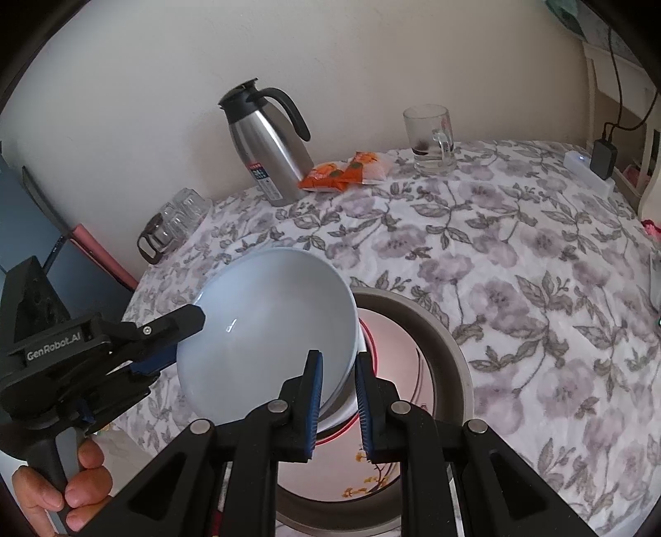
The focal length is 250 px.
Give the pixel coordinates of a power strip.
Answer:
[587, 173]

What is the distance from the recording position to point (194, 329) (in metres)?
0.136

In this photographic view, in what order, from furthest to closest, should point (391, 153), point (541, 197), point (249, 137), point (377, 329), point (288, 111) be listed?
point (391, 153), point (249, 137), point (288, 111), point (541, 197), point (377, 329)

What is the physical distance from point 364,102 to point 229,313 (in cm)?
51.2

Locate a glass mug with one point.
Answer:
(430, 141)

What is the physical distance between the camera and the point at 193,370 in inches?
5.75

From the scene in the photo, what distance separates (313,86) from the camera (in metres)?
0.414

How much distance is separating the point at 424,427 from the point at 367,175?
43.0 cm

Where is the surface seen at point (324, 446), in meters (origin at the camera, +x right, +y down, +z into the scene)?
(-0.010, 0.140, 0.198)

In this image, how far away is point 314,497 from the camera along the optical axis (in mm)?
153

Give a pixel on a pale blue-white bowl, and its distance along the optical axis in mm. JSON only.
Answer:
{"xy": [269, 326], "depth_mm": 180}

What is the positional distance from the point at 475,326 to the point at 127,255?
1.638m

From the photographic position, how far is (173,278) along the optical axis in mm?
550

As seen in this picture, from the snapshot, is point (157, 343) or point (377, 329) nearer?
point (157, 343)

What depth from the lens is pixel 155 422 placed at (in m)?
0.325

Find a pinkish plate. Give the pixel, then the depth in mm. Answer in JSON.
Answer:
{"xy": [397, 364], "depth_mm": 206}

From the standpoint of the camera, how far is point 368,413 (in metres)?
0.077

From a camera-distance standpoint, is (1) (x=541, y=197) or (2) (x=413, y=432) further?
(1) (x=541, y=197)

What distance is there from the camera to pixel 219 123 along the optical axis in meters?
0.505

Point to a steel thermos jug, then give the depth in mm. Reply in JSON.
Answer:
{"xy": [269, 153], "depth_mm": 419}

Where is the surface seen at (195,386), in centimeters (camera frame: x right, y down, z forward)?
(-9.1, 6.2, 14.0)

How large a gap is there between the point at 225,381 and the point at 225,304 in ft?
0.186

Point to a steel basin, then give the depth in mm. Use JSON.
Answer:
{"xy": [450, 355], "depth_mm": 178}
